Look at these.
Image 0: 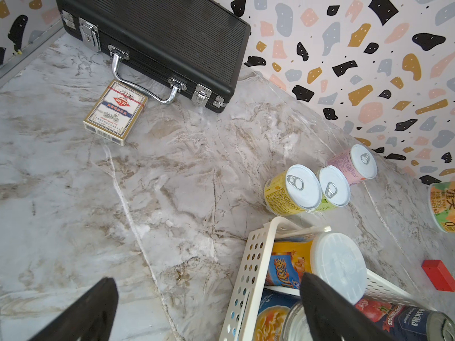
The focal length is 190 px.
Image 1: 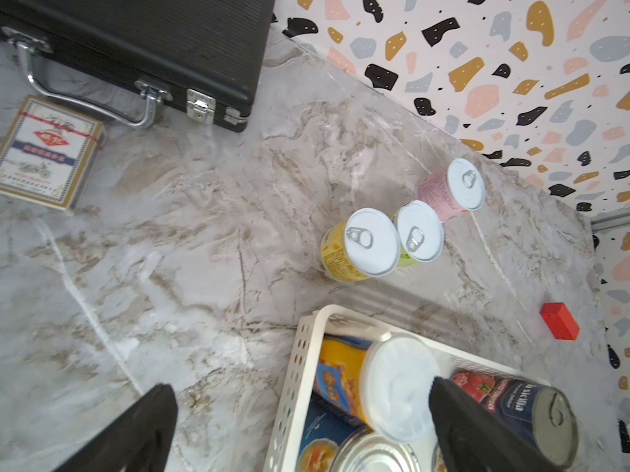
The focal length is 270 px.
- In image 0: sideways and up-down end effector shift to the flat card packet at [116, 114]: Left: 141 mm, up: 37 mm
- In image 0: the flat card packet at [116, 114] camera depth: 291 mm
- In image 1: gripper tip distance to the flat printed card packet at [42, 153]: 296 mm
